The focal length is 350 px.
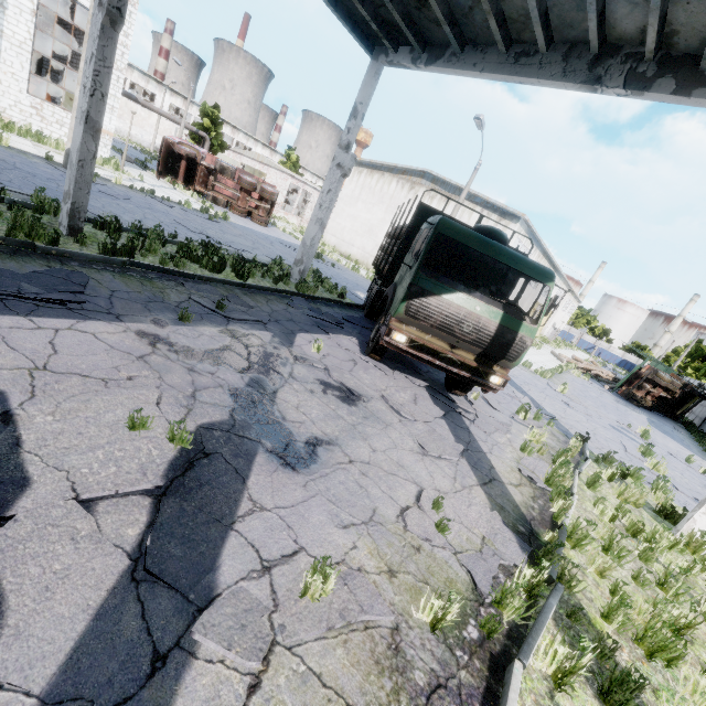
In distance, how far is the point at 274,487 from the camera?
12.3ft

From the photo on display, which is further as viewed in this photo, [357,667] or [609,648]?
[609,648]

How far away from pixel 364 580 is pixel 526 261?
6.71 meters

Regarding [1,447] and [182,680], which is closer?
[182,680]

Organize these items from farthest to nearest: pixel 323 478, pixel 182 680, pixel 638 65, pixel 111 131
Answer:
pixel 111 131 → pixel 638 65 → pixel 323 478 → pixel 182 680

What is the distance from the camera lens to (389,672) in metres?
2.61

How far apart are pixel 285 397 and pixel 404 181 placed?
28.4 meters

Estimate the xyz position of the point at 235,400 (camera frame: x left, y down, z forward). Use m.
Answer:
(1.62, 0.66, 4.86)

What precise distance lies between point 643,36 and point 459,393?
8.31m

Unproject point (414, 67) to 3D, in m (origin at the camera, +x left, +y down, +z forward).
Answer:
(-1.84, -8.58, 10.62)

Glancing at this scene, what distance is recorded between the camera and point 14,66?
17656 mm

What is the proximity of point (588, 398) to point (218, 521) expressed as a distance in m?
20.9

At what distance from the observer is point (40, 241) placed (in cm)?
679

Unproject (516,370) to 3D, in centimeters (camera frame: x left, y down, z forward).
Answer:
(-802, 84, 1728)

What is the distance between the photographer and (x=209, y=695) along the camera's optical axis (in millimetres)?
2078

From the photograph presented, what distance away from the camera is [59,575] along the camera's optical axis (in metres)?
2.25

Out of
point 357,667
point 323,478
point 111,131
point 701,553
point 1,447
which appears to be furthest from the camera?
point 111,131

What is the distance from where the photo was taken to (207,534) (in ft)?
9.61

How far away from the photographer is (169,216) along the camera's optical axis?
14.6 metres

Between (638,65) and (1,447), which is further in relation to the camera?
(638,65)

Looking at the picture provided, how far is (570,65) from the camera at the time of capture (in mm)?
8086

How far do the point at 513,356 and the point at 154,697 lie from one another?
23.9 feet

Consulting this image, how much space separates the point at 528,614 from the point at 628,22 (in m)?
10.6
